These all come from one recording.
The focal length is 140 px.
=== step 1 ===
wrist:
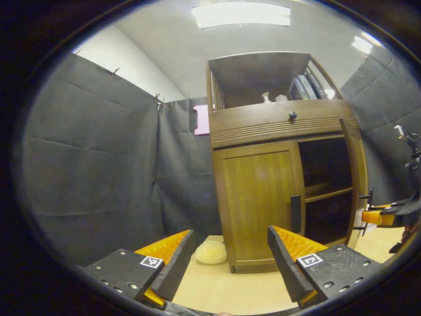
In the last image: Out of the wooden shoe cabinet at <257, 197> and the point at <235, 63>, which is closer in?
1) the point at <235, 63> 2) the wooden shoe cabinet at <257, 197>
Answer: 2
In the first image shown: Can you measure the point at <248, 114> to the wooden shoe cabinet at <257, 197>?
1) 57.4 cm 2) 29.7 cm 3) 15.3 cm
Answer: 2
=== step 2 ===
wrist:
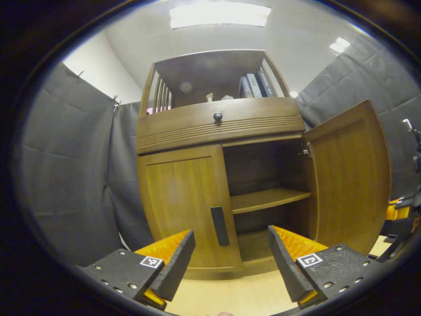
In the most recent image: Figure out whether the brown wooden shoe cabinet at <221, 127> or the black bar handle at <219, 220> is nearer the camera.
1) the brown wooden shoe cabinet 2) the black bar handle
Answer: 2
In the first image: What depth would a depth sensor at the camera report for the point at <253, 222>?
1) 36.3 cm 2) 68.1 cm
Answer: 1
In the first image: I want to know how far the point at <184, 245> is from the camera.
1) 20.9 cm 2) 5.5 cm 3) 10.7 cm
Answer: 3
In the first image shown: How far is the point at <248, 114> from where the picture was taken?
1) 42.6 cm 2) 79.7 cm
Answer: 1
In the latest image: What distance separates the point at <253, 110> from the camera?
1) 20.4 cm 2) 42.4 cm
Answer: 2
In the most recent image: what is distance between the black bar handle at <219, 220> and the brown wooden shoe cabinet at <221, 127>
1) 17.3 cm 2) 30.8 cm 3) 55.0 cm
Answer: 2
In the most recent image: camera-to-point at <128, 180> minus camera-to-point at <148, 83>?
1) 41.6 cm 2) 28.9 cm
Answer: 1
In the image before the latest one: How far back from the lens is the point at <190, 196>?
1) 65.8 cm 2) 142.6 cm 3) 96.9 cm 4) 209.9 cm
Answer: 3
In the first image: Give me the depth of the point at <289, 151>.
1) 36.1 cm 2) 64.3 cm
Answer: 1
